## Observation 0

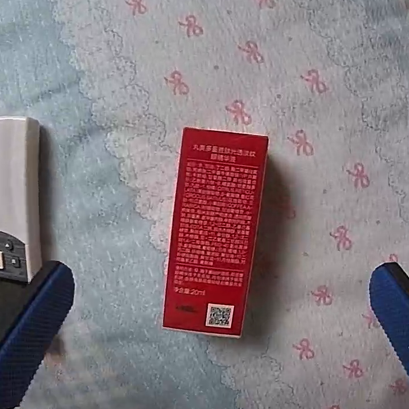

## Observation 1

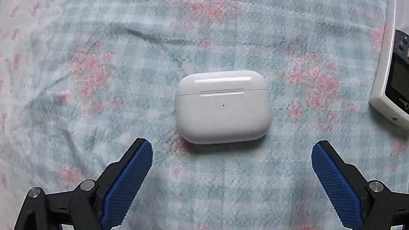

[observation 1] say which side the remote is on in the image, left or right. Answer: right
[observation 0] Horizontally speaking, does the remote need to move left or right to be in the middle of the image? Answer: right
